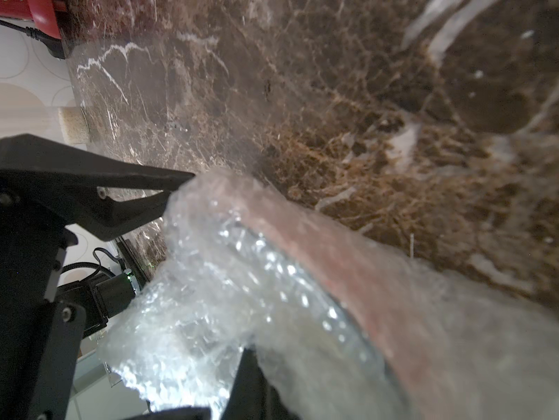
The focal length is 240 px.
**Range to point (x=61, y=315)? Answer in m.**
0.106

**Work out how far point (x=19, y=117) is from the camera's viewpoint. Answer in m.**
0.374

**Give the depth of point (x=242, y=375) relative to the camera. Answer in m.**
0.070

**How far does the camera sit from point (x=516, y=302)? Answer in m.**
0.076

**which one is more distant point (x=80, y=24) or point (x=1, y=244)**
point (x=80, y=24)

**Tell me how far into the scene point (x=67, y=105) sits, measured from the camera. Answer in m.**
0.464

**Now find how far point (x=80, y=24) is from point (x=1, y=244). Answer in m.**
0.343

